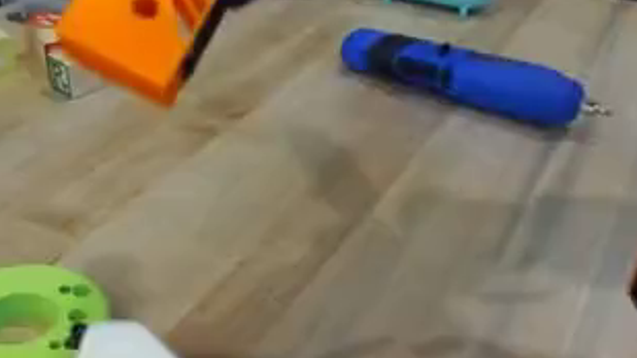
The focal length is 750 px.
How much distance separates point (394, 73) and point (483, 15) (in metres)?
0.227

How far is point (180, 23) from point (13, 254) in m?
0.260

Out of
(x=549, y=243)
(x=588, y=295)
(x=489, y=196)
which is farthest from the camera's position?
(x=489, y=196)

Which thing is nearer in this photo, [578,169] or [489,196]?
[489,196]

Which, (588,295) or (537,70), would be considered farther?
(537,70)

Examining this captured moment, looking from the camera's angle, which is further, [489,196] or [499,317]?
[489,196]

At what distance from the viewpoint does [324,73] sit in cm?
67.3

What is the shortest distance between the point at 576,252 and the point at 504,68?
0.611ft

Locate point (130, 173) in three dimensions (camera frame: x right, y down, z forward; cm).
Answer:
(-12.9, -0.3, 51.4)

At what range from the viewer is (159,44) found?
0.219m

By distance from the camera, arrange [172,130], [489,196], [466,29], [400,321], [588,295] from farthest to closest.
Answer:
[466,29], [172,130], [489,196], [588,295], [400,321]

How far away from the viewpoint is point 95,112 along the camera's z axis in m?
0.583

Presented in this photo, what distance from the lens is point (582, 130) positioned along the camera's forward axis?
0.622 metres

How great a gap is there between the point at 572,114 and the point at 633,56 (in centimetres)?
20.7

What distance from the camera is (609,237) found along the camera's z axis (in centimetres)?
49.8

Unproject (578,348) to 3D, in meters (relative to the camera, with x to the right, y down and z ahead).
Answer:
(0.140, 0.092, 0.407)

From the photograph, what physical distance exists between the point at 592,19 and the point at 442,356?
0.573 metres

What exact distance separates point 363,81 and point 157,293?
0.320 m

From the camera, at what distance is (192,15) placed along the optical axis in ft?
0.738

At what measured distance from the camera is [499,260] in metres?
0.467

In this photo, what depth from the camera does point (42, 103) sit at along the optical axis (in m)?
0.585

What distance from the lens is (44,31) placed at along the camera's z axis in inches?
24.67

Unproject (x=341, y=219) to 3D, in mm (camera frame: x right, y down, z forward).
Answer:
(15, 27, 490)
